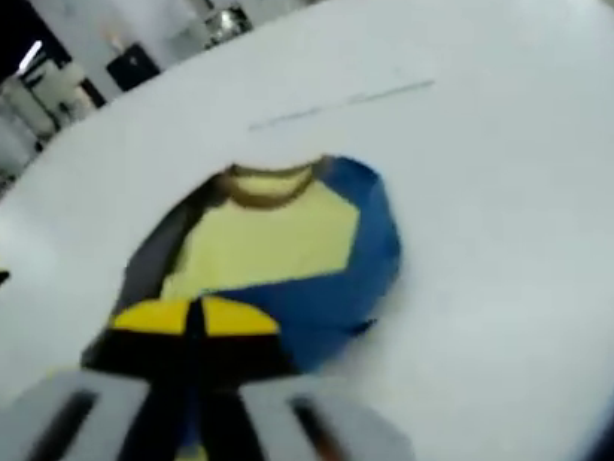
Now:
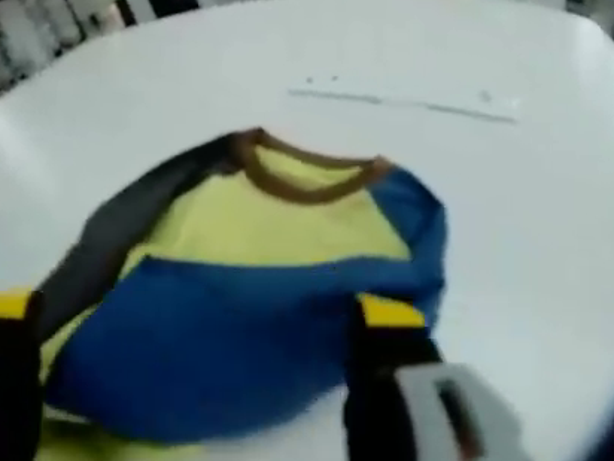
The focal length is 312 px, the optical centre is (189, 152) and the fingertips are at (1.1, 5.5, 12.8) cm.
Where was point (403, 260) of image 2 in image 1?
[360, 226]
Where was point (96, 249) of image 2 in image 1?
[138, 289]
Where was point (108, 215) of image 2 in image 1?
[139, 263]
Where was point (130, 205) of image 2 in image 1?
[154, 248]
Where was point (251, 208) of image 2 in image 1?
[245, 224]
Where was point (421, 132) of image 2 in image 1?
[361, 122]
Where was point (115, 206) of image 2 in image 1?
[141, 256]
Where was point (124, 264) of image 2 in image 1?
[163, 291]
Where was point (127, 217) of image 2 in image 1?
[155, 258]
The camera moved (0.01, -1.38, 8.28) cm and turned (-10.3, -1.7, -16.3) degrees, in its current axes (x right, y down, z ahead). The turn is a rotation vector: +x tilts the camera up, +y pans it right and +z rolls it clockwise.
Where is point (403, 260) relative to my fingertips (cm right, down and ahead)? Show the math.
In image 1: (360, 226)
Lens distortion: too large to triangulate
Estimated depth ≈ 14.2 cm
Right of the camera ≈ 12.4 cm
Down from the camera ≈ 6.3 cm
From the fingertips = (right, down, depth) - fingertips = (12.4, 6.3, 14.2) - (1.1, 5.5, 12.8) = (11.3, 0.8, 1.4) cm
Between the fingers? no
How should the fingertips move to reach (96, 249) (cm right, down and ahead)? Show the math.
In image 1: (138, 289)
Lens distortion: too large to triangulate
Estimated depth ≈ 22.9 cm
Right of the camera ≈ -7.3 cm
Down from the camera ≈ 7.7 cm
From the fingertips = (right, down, depth) - fingertips = (-7.3, 7.7, 22.9) - (1.1, 5.5, 12.8) = (-8.4, 2.2, 10.1) cm
Between the fingers? no
